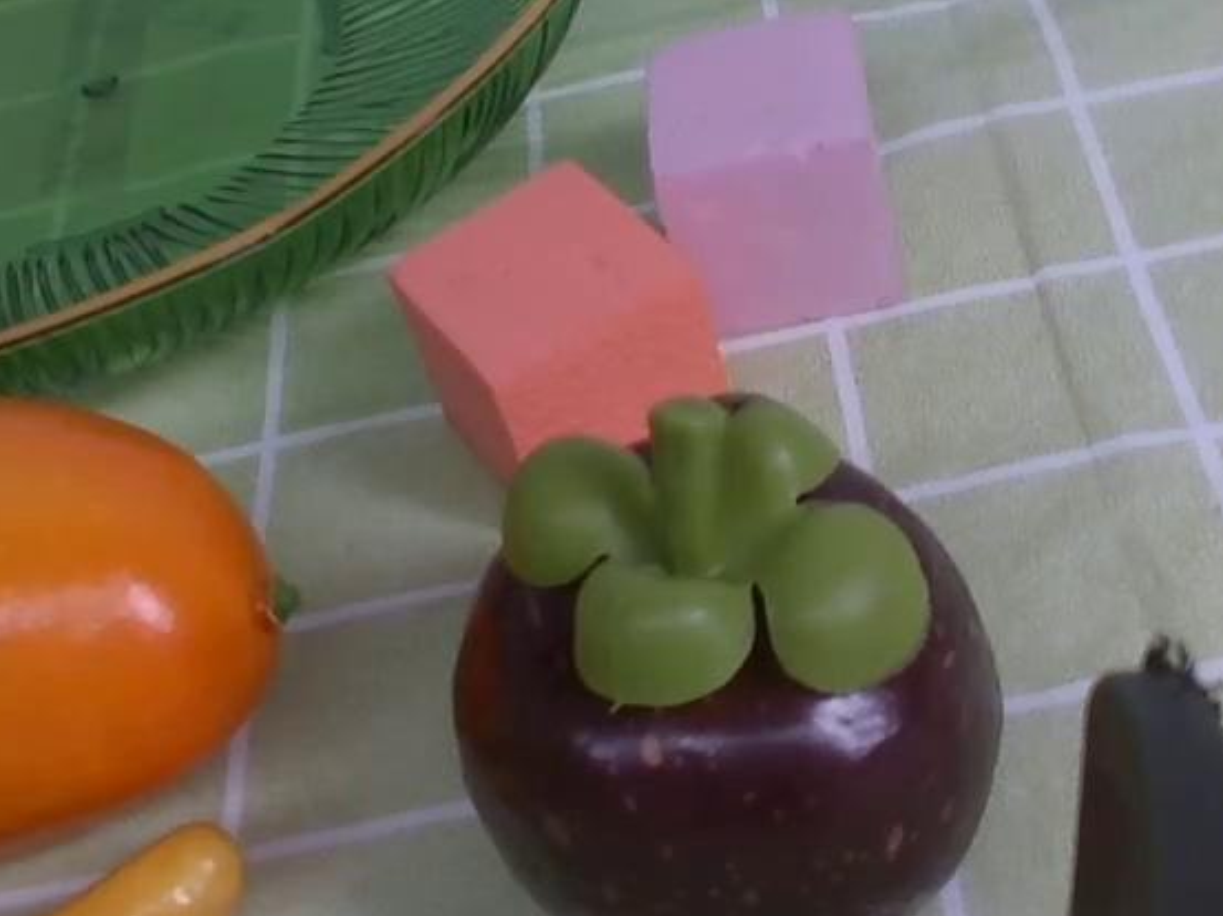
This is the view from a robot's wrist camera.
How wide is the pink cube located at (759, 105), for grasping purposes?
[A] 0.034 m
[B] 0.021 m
[A]
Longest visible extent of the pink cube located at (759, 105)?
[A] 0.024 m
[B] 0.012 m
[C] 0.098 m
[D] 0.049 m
[D]
